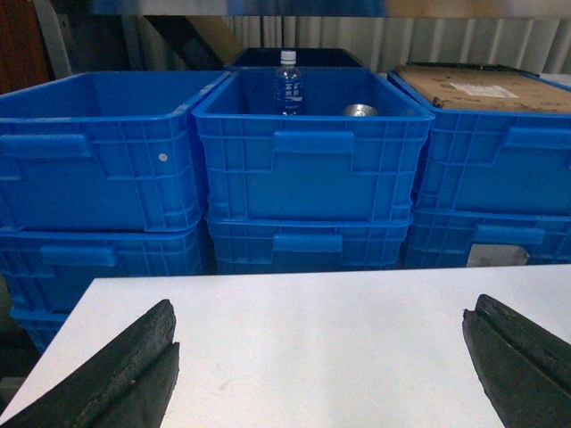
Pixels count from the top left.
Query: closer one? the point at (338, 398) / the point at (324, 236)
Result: The point at (338, 398), by the look of it.
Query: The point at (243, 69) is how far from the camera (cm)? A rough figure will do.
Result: About 78 cm.
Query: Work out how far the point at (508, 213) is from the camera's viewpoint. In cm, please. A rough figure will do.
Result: About 57 cm from the camera.
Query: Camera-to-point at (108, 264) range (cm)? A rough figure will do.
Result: Depth: 51 cm.
